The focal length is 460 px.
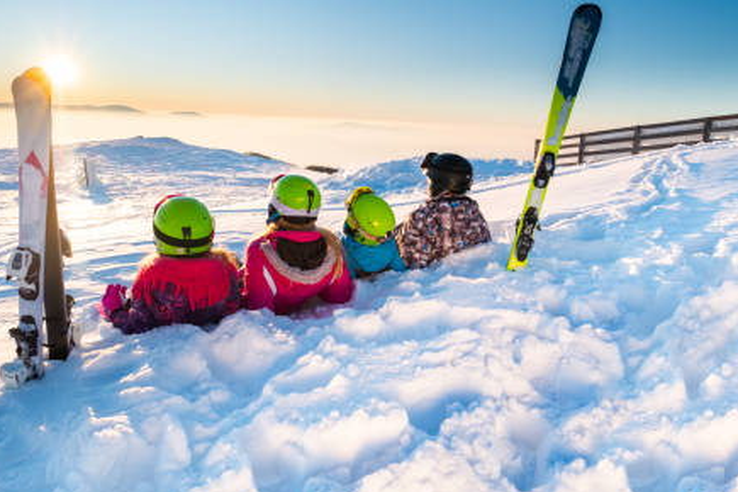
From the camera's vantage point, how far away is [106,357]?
2.85 metres

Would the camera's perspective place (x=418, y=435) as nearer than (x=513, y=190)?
Yes

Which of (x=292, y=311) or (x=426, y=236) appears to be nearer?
(x=292, y=311)

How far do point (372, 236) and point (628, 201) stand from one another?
10.6 ft

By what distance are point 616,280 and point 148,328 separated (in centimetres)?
344

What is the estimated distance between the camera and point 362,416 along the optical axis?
2.22 meters

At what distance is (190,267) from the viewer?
324 cm

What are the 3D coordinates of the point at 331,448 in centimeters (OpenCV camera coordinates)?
(-17, 90, 212)

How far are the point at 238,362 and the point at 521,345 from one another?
1.71 m

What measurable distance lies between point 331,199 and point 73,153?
2235 centimetres

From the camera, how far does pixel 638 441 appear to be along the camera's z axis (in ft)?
6.87

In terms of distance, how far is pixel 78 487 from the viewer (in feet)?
6.29

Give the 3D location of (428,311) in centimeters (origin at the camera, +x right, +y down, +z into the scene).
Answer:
(41, 45, 323)

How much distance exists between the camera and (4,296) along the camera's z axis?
20.1 feet

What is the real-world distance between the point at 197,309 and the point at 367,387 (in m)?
1.46

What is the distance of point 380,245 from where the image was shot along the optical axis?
4.34 meters

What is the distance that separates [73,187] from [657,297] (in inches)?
870

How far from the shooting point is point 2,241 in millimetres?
9396

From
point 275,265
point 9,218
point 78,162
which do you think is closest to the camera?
point 275,265

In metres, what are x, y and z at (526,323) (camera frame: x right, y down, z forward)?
(1.03, 0.50, 3.03)

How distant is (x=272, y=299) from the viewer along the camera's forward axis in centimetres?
353

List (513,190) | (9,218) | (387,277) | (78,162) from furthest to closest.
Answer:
1. (78,162)
2. (9,218)
3. (513,190)
4. (387,277)

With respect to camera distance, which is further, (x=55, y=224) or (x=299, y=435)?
(x=55, y=224)
